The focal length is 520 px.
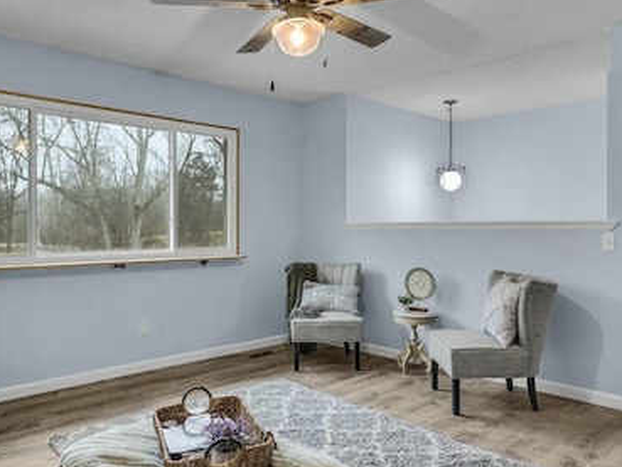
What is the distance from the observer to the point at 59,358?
3.84 m

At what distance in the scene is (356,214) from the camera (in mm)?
5251

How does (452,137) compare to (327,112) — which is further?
(452,137)

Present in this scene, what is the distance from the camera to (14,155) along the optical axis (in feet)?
12.2

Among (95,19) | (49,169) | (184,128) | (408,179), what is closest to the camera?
(95,19)

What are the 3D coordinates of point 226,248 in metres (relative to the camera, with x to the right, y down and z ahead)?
(-0.80, 0.15, 4.92)

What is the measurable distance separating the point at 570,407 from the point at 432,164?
142 inches

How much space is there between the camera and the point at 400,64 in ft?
13.8

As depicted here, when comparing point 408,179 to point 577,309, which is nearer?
point 577,309

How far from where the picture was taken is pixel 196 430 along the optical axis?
1.85m

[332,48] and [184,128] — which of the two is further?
[184,128]

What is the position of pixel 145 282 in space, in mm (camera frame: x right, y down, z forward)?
(-1374, 409, 4321)

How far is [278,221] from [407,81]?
1841mm

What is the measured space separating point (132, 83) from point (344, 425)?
10.2ft

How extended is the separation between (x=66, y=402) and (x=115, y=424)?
63 cm

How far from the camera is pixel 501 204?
6.25 metres

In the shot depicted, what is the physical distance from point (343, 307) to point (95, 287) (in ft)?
6.77

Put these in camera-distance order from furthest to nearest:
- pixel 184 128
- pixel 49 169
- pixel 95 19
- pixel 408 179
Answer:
pixel 408 179 → pixel 184 128 → pixel 49 169 → pixel 95 19

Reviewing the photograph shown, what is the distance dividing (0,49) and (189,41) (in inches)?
50.1

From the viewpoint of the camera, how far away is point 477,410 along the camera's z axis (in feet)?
11.1

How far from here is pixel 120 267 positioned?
416 centimetres

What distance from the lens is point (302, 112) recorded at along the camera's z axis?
18.0 ft

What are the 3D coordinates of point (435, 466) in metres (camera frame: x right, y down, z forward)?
(0.62, 1.16, 2.56)
